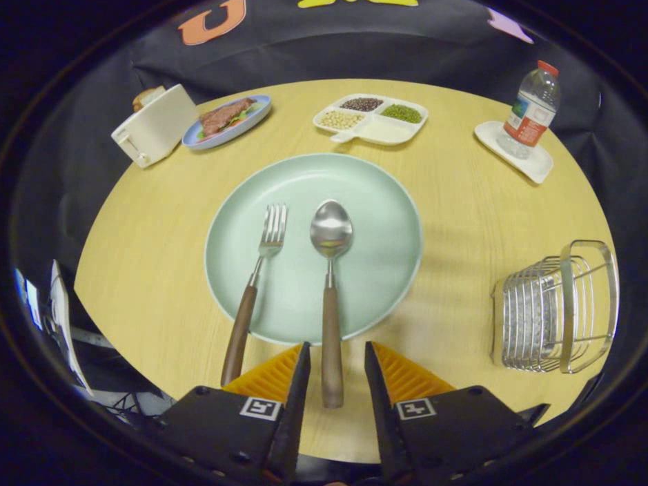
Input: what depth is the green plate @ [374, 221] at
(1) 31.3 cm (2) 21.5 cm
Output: 2
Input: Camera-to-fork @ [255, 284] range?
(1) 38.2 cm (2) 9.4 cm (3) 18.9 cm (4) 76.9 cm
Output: 3
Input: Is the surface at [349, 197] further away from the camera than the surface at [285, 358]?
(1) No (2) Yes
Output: 2
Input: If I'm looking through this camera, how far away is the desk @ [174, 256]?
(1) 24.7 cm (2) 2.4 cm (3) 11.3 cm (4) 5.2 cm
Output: 1
